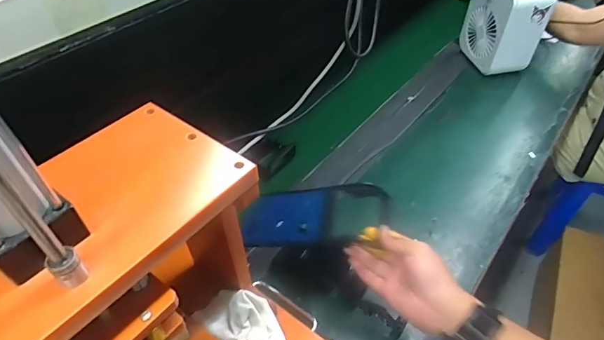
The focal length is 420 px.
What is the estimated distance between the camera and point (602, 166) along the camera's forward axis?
4.189ft

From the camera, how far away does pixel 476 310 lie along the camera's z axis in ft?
1.411

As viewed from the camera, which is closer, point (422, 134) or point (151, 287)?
point (151, 287)

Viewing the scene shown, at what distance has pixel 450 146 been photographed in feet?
2.846

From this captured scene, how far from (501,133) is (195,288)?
2.453ft

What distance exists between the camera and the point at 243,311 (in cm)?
43.5

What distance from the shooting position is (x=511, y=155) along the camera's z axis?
85.3 centimetres

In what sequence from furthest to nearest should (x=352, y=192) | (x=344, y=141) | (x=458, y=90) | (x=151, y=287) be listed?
(x=458, y=90) > (x=344, y=141) > (x=352, y=192) > (x=151, y=287)

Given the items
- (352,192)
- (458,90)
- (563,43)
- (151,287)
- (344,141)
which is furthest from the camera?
(563,43)

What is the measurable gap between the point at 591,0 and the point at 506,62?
65.4 centimetres

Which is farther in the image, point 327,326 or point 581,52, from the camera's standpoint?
point 581,52

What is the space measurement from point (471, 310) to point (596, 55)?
1.217 meters

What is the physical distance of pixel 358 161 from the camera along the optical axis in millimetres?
810

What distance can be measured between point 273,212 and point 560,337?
1.088 meters

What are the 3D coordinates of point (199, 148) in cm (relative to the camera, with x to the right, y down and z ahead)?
(-7.5, -1.5, 31.7)

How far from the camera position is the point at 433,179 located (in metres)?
0.785

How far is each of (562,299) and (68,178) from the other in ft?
4.258

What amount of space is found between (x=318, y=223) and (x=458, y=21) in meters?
0.863

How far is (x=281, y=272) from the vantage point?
24.64 inches

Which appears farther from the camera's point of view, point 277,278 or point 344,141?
point 344,141

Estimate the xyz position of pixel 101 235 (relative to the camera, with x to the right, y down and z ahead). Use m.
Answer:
(-0.122, 0.040, 0.265)

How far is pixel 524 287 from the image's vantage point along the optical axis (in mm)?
1514

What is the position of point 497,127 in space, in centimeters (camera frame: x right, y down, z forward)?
(45.3, -9.9, 94.7)
